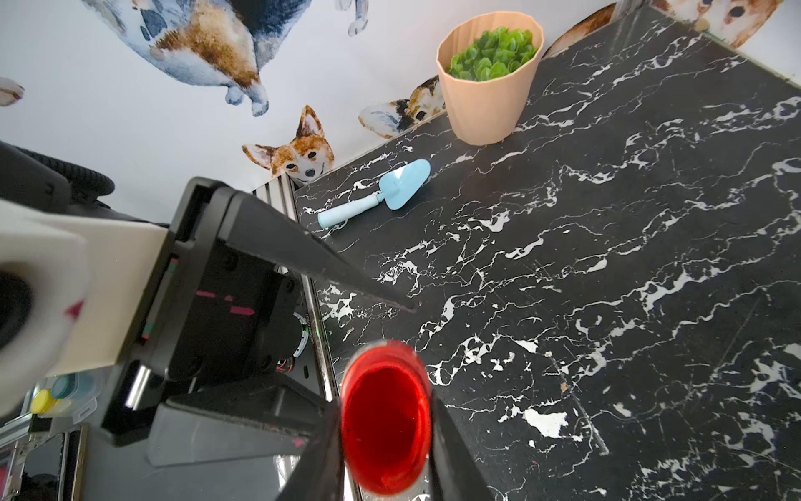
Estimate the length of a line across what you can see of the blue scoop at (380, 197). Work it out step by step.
Actual span ≈ 17.2 cm
Endpoints: (336, 224), (430, 168)
Apparent span = √((430 - 336)² + (224 - 168)²) = 109 px
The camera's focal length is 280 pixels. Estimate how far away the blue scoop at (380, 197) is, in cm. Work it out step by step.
Depth = focal length · actual span / apparent span = 280 · 17.2 / 109 = 44.2 cm
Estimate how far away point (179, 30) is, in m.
0.355
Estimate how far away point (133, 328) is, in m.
0.106
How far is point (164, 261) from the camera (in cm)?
11.0
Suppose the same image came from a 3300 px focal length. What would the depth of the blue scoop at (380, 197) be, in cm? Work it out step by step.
Depth = focal length · actual span / apparent span = 3300 · 17.2 / 109 = 520.7 cm
